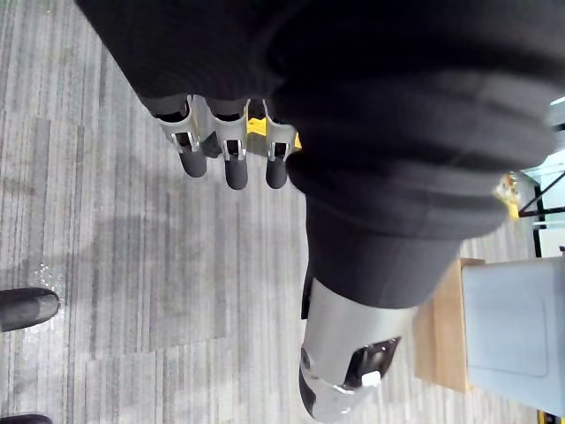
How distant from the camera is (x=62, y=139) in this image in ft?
1.739

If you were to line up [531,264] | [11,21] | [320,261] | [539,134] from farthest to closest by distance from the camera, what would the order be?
[531,264] > [11,21] > [320,261] > [539,134]

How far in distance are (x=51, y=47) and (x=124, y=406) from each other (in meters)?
0.747

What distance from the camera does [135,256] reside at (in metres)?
0.576

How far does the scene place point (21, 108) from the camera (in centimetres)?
50.2

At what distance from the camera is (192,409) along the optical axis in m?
0.602

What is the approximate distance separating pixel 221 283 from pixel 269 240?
0.181 metres

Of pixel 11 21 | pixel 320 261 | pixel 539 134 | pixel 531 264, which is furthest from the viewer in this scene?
pixel 531 264

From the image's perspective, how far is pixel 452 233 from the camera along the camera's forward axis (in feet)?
0.195

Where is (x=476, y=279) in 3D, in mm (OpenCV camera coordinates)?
(813, 245, 1141)

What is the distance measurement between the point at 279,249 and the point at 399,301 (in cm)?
71.5

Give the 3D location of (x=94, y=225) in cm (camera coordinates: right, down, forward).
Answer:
(-39.5, 0.7, 54.6)

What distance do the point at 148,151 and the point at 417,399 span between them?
1343 mm

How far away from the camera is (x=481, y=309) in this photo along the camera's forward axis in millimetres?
1111

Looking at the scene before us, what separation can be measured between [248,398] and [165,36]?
78.7 centimetres

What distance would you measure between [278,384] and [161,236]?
50.1 cm

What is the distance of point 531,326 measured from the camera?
3.135 feet

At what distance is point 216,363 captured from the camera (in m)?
0.642

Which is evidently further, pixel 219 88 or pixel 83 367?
pixel 83 367

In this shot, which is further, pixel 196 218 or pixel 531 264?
pixel 531 264

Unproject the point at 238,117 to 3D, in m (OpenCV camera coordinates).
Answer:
(-0.025, -0.053, 0.134)

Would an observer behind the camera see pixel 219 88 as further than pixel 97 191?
No

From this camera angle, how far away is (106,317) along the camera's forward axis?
1.774 feet
